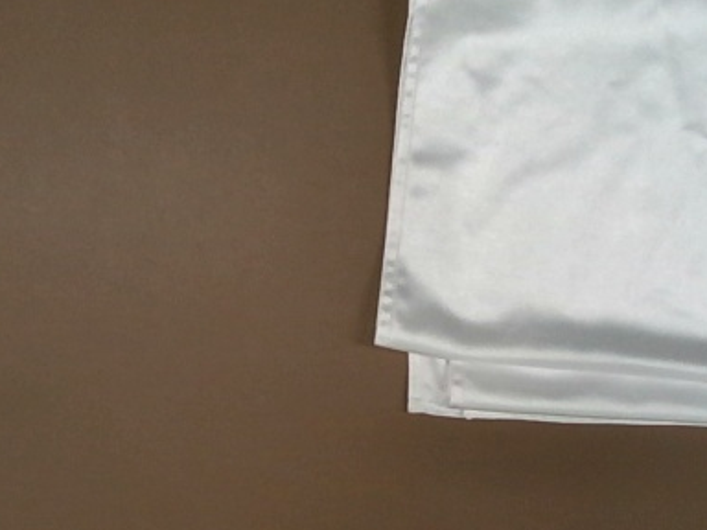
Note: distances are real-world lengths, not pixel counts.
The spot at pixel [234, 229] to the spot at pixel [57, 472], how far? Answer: 24.8 cm
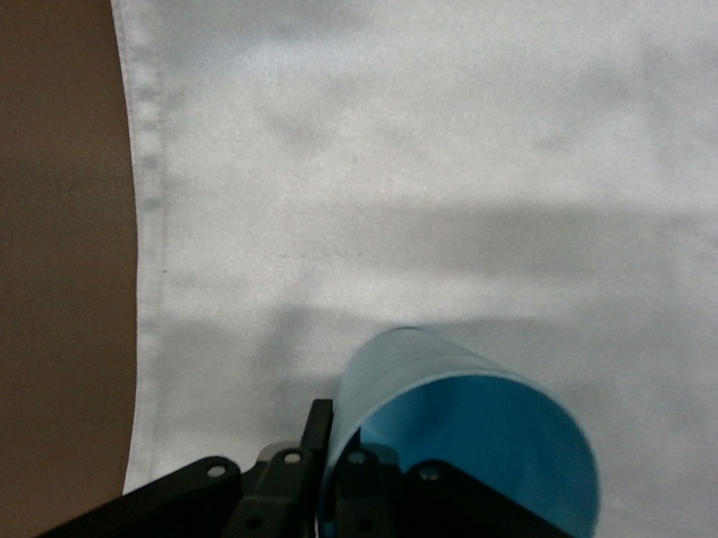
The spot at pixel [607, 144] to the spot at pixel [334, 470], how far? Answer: 16.9 cm
